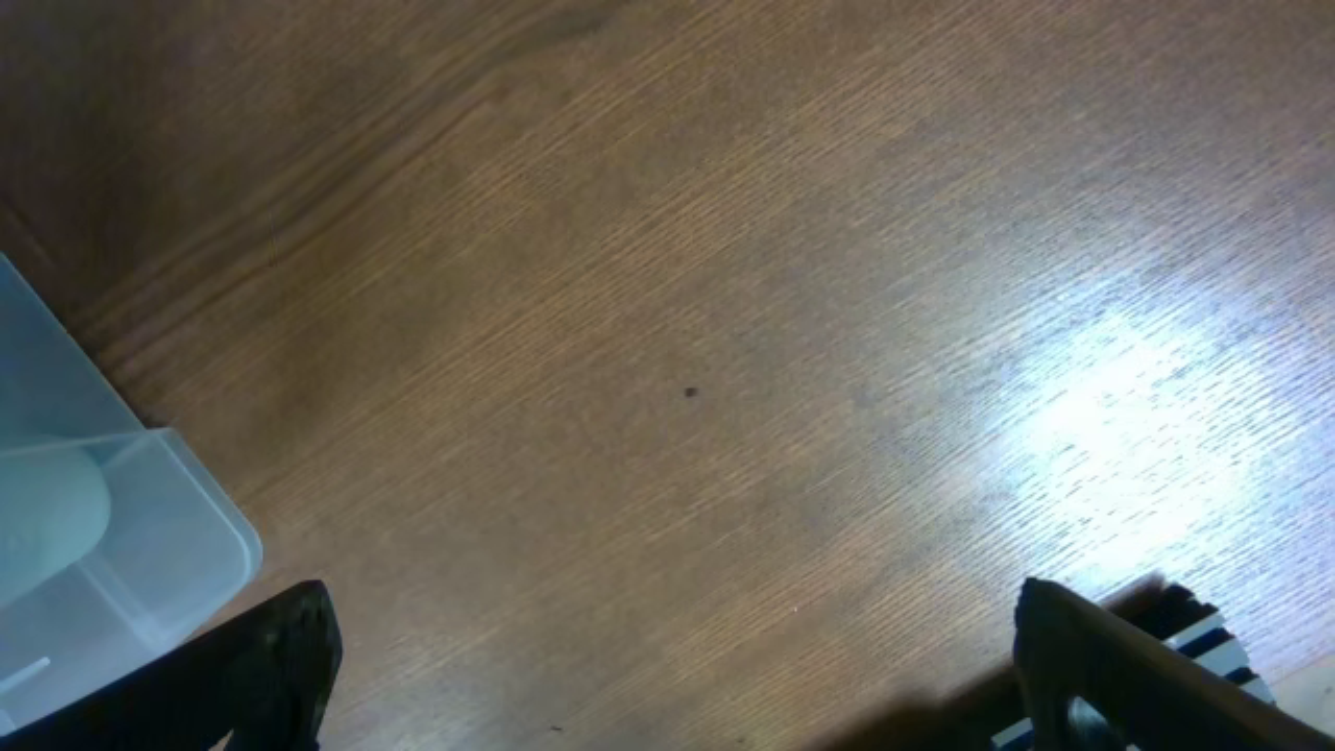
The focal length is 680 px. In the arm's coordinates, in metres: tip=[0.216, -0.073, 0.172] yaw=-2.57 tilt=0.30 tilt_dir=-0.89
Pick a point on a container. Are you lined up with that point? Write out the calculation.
Container: pixel (128, 535)
Where the gripper would land: (678, 401)
Offset right in the image ~ -0.241 m
Offset up in the image ~ -0.062 m
Image right, in the arm's axes = (cos(yaw), sin(yaw)) = (cos(-2.57), sin(-2.57)) = (-0.841, -0.541)
Image up, in the arm's axes = (-sin(yaw), cos(yaw)) = (0.541, -0.841)
Move = offset right * image right + offset up * image up = -0.241 * (-0.841, -0.541) + (-0.062) * (0.541, -0.841) = (0.169, 0.183) m
New position = tip + move = (0.216, -0.073) + (0.169, 0.183) = (0.385, 0.110) m
Length of the move = sqrt(0.169**2 + 0.183**2) = 0.249 m
Lined up (within 0.02 m)? 0.249 >= 0.02, so no
